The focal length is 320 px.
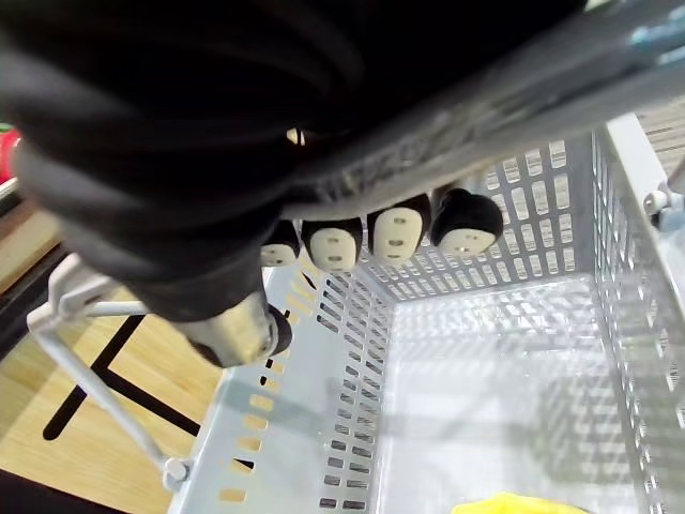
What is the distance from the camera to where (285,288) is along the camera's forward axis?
26.2 cm

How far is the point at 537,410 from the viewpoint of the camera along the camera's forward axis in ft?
0.949

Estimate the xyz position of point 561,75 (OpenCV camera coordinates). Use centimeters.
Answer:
(3.2, -2.7, 4.5)

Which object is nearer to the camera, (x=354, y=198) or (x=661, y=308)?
(x=354, y=198)

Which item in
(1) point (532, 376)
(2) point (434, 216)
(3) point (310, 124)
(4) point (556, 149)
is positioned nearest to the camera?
(3) point (310, 124)

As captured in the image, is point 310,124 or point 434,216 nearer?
point 310,124

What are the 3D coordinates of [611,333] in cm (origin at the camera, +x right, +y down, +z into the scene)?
(23.9, 5.5, 27.7)

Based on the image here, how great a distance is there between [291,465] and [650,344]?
0.238 metres

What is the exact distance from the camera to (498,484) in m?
0.276

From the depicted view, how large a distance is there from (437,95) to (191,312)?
0.215 feet

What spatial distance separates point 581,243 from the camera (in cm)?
27.8

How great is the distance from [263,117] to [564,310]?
1.169 feet

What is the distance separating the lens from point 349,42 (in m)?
0.052

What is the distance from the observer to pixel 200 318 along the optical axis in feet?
0.249

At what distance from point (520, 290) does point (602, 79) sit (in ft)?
1.116

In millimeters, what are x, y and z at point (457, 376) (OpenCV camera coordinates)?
(130, 112, 340)

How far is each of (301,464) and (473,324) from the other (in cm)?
22.7

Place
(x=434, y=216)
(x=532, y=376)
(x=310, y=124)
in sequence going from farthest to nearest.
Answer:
1. (x=532, y=376)
2. (x=434, y=216)
3. (x=310, y=124)

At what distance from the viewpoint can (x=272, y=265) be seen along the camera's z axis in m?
0.120

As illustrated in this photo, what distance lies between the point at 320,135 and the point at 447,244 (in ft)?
0.193

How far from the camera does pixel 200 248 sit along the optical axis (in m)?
0.060

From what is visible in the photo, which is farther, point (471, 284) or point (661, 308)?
point (471, 284)

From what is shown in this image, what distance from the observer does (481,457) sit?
0.294 meters
